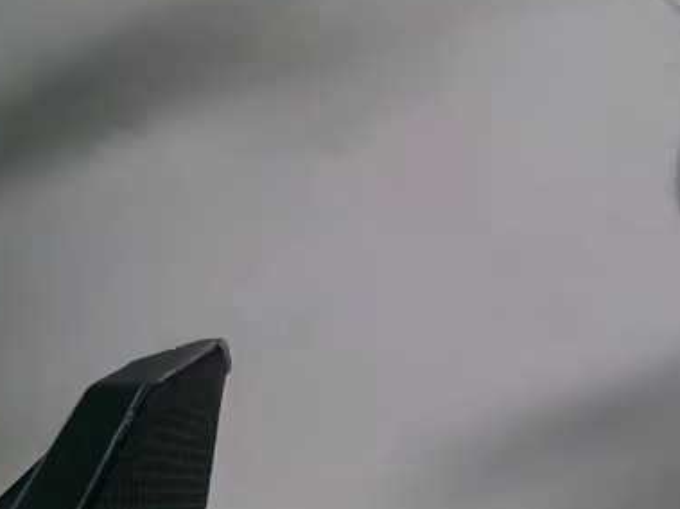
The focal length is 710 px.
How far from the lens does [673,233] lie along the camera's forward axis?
0.256 meters

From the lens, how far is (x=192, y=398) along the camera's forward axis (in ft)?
0.285

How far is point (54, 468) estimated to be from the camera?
0.065 m

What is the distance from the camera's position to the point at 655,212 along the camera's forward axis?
264 millimetres

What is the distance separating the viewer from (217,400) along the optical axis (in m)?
0.097

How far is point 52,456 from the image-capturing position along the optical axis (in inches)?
2.63

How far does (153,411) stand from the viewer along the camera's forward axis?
74 millimetres

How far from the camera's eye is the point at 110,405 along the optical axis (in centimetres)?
7.3
